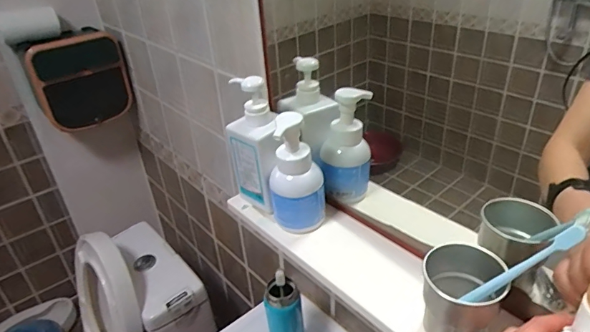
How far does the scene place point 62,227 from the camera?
73.09 inches

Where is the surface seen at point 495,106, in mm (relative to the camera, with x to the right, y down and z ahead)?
(1155, -345, 2446)

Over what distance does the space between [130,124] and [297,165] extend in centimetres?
92.8

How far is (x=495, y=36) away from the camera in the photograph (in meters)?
2.272

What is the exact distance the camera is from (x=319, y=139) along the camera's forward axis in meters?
0.622

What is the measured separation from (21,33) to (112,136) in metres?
0.359

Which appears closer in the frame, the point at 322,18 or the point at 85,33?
the point at 85,33

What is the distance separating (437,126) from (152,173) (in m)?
2.011

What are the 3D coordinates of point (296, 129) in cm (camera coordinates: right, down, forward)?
(0.1, -4.5, 53.3)

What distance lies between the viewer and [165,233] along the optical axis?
154.1 centimetres

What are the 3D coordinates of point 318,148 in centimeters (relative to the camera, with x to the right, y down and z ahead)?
(3.5, -2.6, 62.4)

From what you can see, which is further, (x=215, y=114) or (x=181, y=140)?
(x=181, y=140)

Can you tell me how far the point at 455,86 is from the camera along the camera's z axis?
2586 millimetres

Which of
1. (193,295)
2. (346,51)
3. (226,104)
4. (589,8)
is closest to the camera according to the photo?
(226,104)

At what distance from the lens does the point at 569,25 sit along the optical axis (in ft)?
6.310

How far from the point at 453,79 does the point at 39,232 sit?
2331mm

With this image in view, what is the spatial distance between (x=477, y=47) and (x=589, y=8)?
0.576m

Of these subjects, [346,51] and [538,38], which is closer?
[538,38]

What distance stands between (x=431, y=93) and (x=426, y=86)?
0.056 m

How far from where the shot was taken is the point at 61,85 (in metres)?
1.102

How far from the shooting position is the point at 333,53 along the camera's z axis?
2729mm

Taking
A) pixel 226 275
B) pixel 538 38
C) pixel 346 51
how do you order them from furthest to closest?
pixel 346 51, pixel 538 38, pixel 226 275

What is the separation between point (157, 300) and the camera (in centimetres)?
102.2
